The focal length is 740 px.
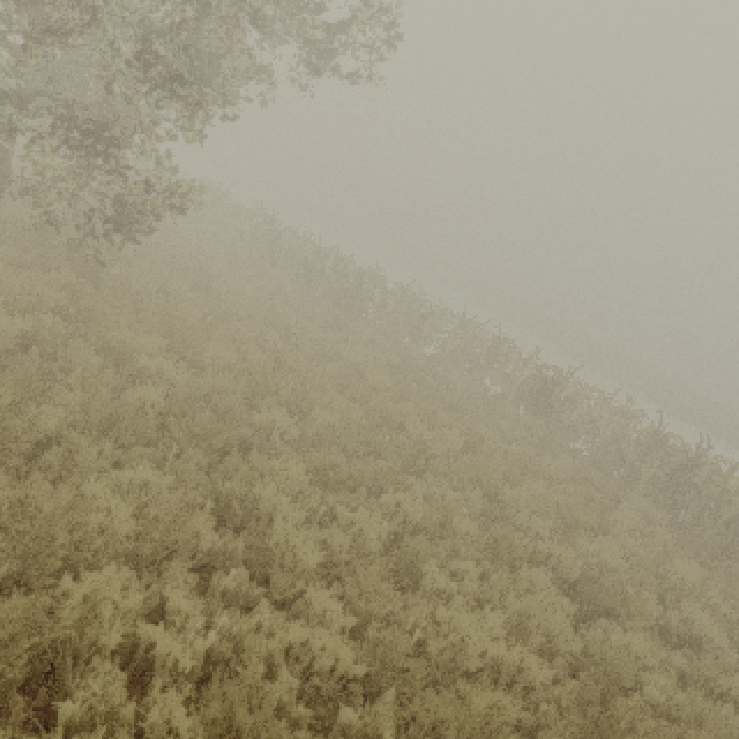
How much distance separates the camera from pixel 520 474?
12.9 meters

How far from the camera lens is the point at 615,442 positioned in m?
17.8

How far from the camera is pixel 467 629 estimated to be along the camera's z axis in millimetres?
6463

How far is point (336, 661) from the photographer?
6254 mm

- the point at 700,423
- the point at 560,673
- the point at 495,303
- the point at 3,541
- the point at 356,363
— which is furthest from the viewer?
the point at 495,303

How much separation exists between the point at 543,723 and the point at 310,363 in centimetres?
842

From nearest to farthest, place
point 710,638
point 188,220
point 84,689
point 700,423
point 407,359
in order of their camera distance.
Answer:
point 84,689, point 710,638, point 407,359, point 188,220, point 700,423

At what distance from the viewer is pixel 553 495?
500 inches

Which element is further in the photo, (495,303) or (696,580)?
(495,303)

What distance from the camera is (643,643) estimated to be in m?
8.22

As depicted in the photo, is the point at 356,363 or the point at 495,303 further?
the point at 495,303

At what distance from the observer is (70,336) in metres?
10.5

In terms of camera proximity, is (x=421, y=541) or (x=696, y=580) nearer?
(x=421, y=541)

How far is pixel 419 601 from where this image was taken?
24.1ft

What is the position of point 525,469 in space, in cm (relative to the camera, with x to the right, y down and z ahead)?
(272, 171, 1288)

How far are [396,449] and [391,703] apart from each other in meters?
5.99

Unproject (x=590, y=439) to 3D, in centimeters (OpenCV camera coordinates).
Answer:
(633, 197, 2109)

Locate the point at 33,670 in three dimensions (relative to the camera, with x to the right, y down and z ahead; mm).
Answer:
(-2106, 1881, 4906)

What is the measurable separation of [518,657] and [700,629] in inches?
170

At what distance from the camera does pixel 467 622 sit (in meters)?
6.57

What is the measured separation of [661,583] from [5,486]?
8.82 metres
